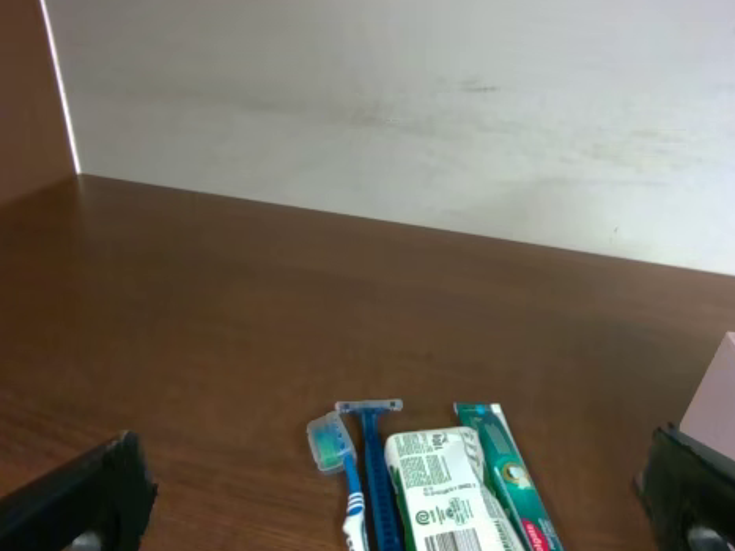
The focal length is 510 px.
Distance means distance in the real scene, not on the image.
Q1. Kindly provide the distance between the spot at pixel x=263, y=104 and the spot at pixel x=715, y=214.
A1. Somewhere around 53.9 cm.

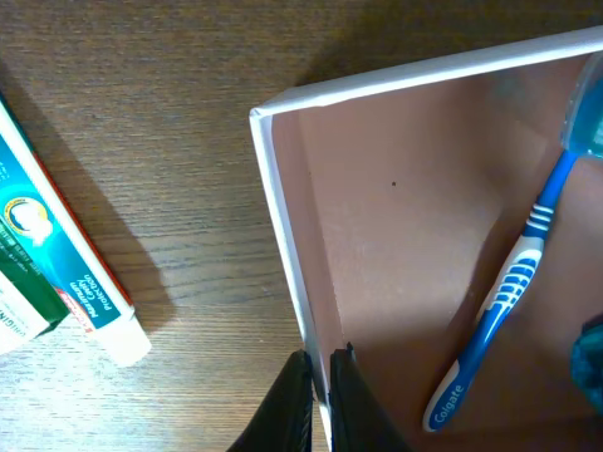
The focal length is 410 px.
Q2. Kindly provide the distance between the spot at pixel x=194, y=312 and the spot at pixel x=197, y=167.
A2. Somewhere around 7.2 cm.

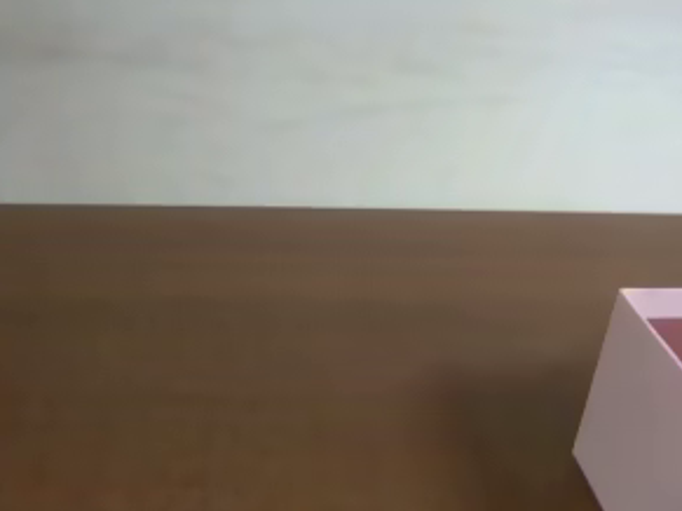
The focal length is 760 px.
Q3. Kindly provide the distance between the spot at pixel x=542, y=83 and the spot at pixel x=29, y=50.
A3. Somewhere around 39.1 cm.

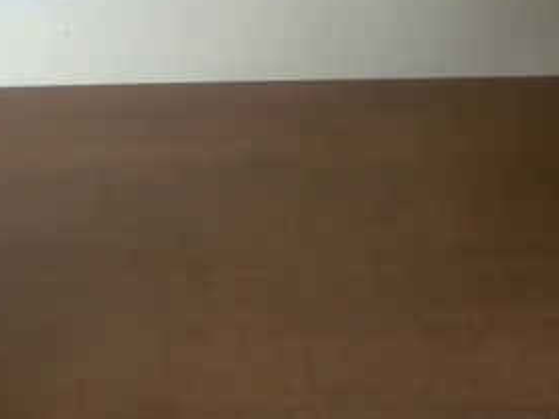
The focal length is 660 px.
Q4. Kindly provide the distance between the spot at pixel x=450, y=173 and the spot at pixel x=292, y=9.
A4. Somewhere around 21.4 cm.

